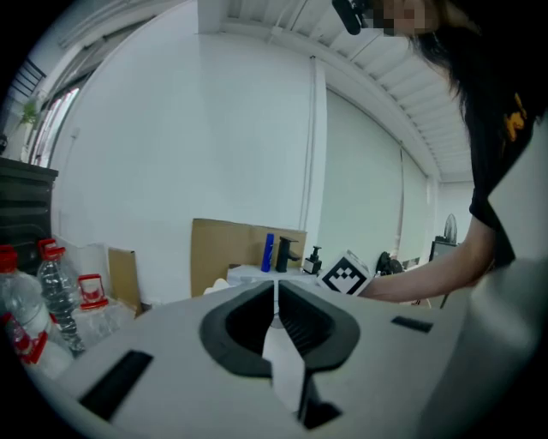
Q1. Which one is closer up, the spot at pixel (316, 294) or the spot at pixel (205, 247)?
A1. the spot at pixel (316, 294)

Q2. Estimate the distance between the camera and the spot at pixel (298, 124).
A2. 72.4 centimetres

Q3. Identify the one closer to the camera: the spot at pixel (339, 198) or the spot at pixel (288, 264).
A3. the spot at pixel (288, 264)

Q4. Can you estimate how far the spot at pixel (339, 198) is from the spot at pixel (350, 219)?
A4. 24.4 centimetres

